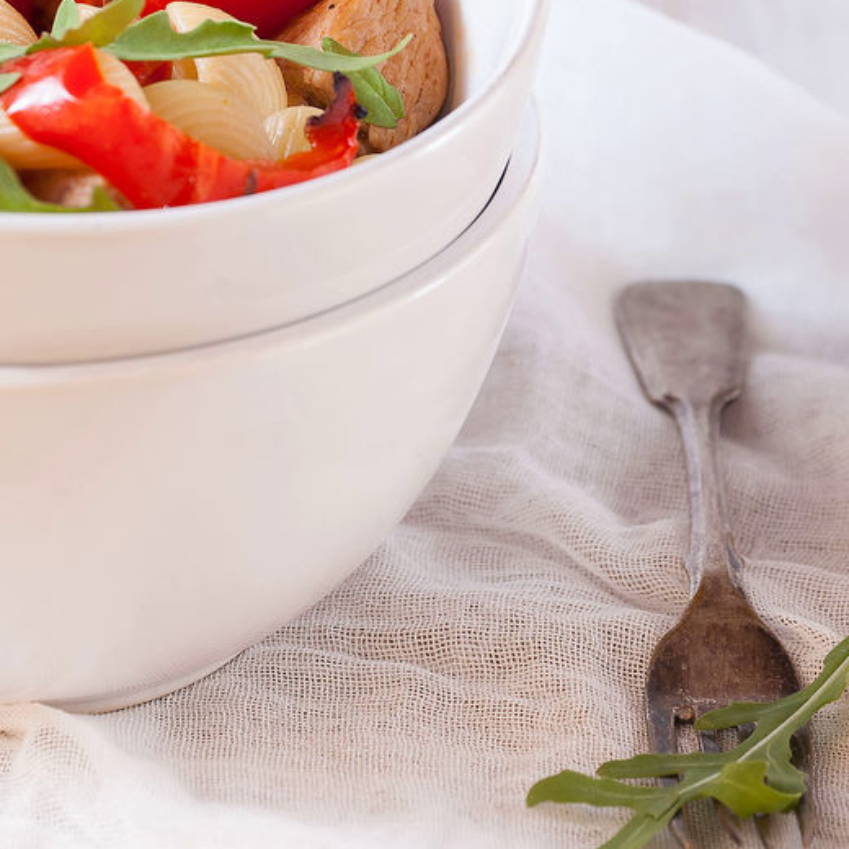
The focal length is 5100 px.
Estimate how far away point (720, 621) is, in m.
0.831
